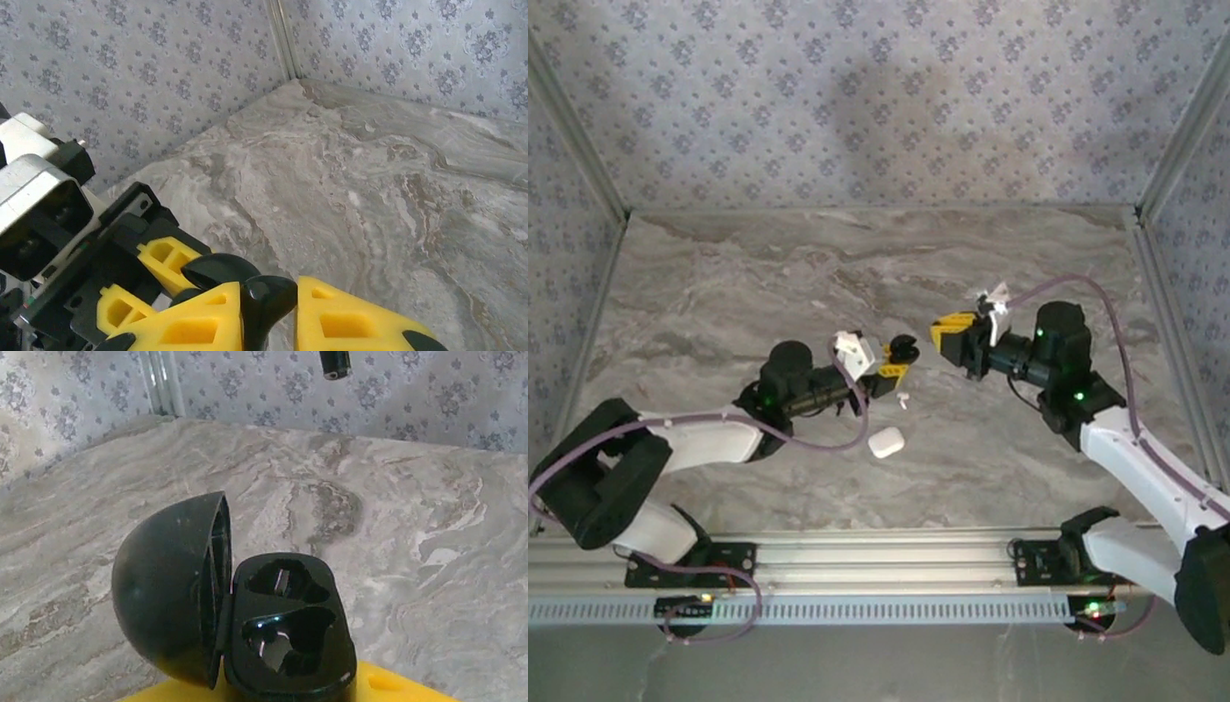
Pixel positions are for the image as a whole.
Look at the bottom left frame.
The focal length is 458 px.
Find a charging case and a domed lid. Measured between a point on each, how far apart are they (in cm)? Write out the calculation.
Charging case: at (287, 641), depth: about 7.5 cm
Domed lid: at (165, 591), depth: about 6.4 cm
Difference across the image: about 2.0 cm
Depth difference = 7.5 - 6.4 = 1.1 cm
Total distance = sqrt(difference across the image^2 + depth difference^2) = sqrt(2.0^2 + 1.1^2) = 2.3 cm
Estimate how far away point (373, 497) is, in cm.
48.4
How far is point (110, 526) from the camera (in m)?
0.469
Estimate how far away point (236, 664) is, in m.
0.065
